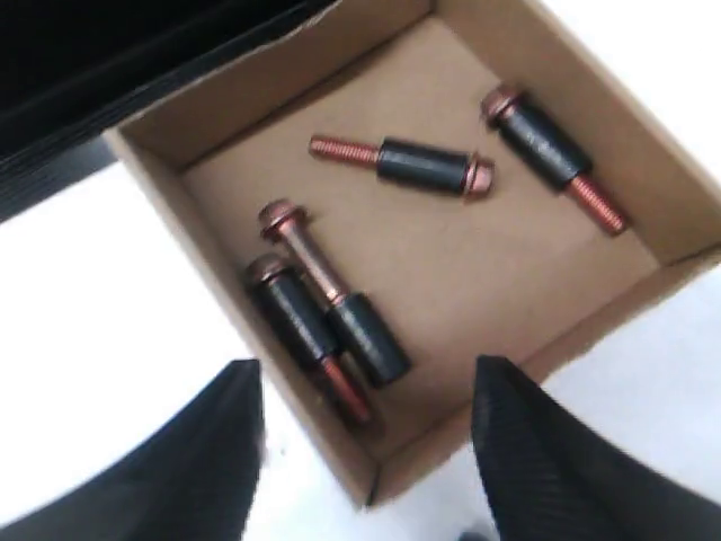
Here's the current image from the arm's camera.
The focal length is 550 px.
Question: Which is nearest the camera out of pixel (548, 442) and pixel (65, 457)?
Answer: pixel (548, 442)

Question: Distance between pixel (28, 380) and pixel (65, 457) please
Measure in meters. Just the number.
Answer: 0.035

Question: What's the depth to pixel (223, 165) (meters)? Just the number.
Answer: 0.236

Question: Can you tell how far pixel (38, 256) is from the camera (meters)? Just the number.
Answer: 0.237

